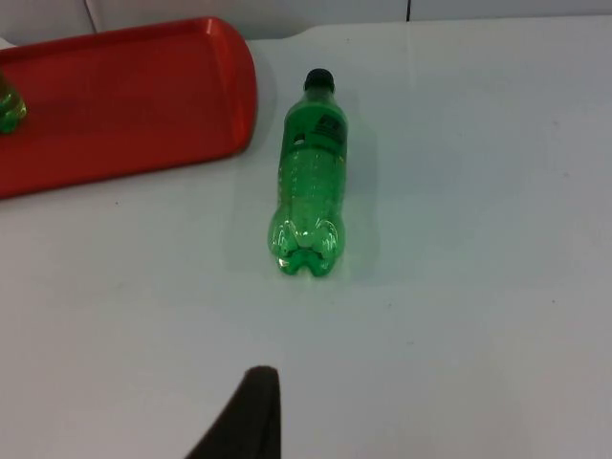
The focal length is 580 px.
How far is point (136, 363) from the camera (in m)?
0.442
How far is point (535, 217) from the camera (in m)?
0.515
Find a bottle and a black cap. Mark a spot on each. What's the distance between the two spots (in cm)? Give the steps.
Bottle: at (307, 227), depth ≈ 45.5 cm
Black cap: at (319, 76), depth ≈ 59.6 cm
Difference in the image plane ≈ 15.8 cm
Depth difference = 59.6 - 45.5 = 14.1 cm
Total distance = √(difference in the image plane² + depth difference²) = √(15.8² + 14.1²) = 21.2 cm
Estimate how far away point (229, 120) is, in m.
0.621
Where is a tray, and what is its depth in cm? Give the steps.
Pixel: (139, 99)
Opposite edges: (24, 120), (254, 79)
Size in the image = √((254 - 24)² + (120 - 79)²) = 234 px
Physical size ≈ 25.5 cm
Distance = focal length × physical size / size in the image = 580 × 25.5 / 234 = 63.2 cm
